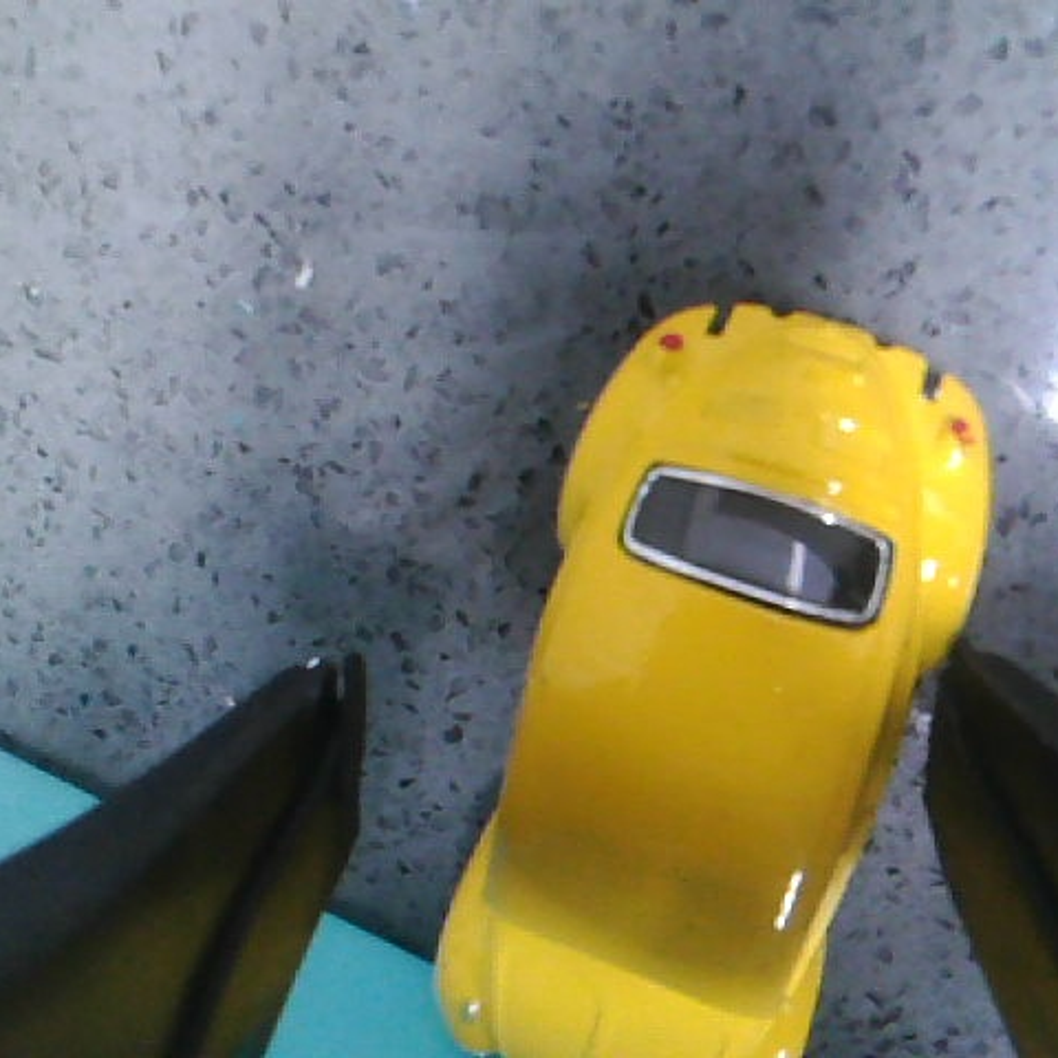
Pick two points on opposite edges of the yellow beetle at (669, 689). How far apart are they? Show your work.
True size ≈ 3.8 cm
Edges: (533, 652), (897, 751)
Apparent size = √((897 − 533)² + (751 − 652)²) = 377 px
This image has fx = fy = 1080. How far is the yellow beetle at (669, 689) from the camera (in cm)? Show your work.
Distance = focal length × true size / apparent size = 1080 × 3.8 / 377 = 10.9 cm
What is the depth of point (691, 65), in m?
0.126
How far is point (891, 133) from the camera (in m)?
0.123
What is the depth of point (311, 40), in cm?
13.7
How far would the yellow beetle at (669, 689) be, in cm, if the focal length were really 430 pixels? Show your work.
Distance = focal length × true size / apparent size = 430 × 3.8 / 377 = 4.3 cm
